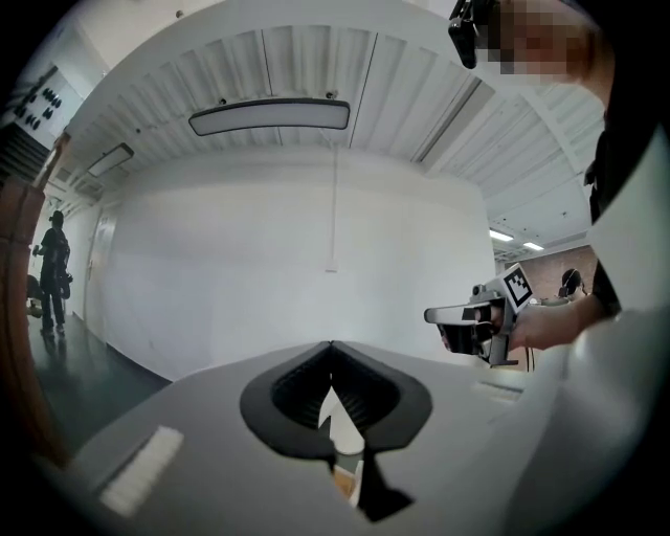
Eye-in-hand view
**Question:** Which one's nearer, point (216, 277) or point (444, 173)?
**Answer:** Point (216, 277)

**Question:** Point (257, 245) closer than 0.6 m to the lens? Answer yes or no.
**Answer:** No

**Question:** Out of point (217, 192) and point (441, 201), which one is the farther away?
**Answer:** Point (441, 201)

